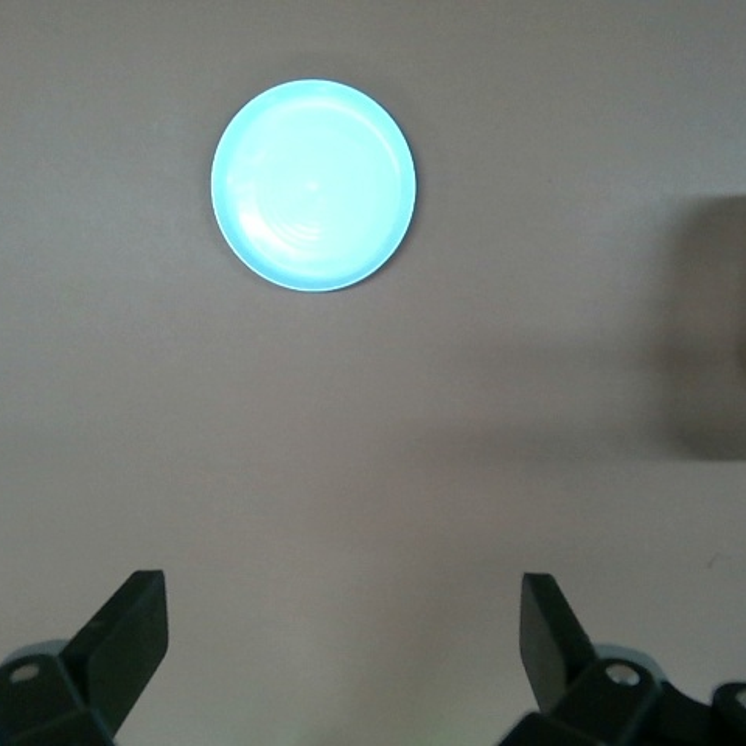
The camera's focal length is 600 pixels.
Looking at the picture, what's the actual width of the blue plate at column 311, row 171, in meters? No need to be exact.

0.19 m.

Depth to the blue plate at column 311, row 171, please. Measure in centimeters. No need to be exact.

56 cm.

